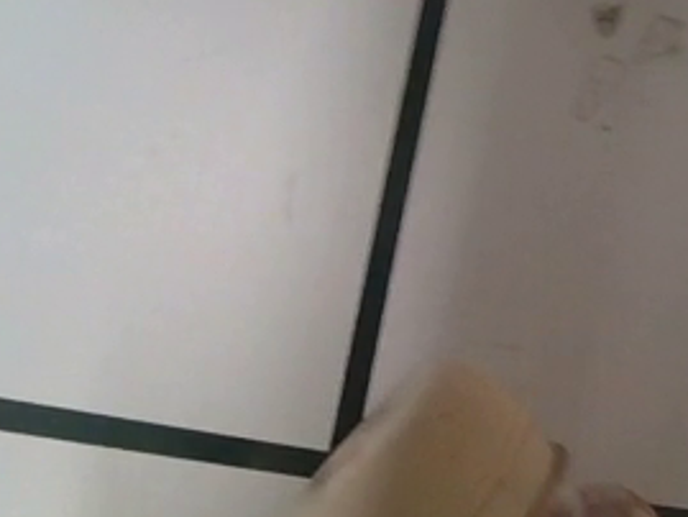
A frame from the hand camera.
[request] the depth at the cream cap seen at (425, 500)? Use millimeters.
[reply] ~111mm
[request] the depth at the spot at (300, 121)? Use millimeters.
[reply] ~141mm
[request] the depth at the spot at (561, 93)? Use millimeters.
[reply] ~149mm
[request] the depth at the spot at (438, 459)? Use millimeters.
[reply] ~112mm
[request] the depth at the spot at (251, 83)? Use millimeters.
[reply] ~139mm
